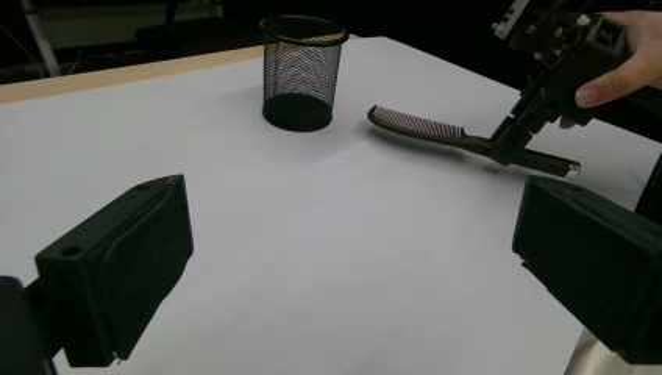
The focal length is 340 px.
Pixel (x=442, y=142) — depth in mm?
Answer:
361 mm.
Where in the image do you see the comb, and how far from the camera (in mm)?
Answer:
(x=436, y=133), 364 mm
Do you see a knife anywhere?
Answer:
No.
